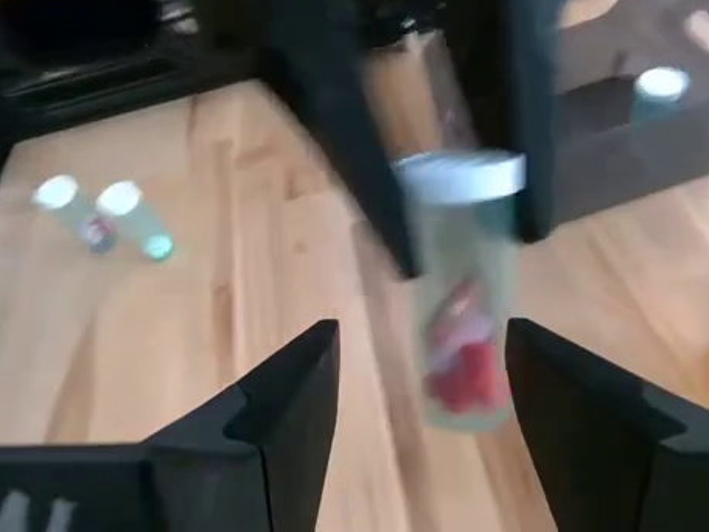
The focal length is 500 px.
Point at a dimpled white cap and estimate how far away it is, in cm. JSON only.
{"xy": [55, 192], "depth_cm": 34.9}
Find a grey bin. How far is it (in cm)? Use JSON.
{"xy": [625, 156], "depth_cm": 29.0}
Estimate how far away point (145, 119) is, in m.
0.486
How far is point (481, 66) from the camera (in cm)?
11.4
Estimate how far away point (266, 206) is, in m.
0.391
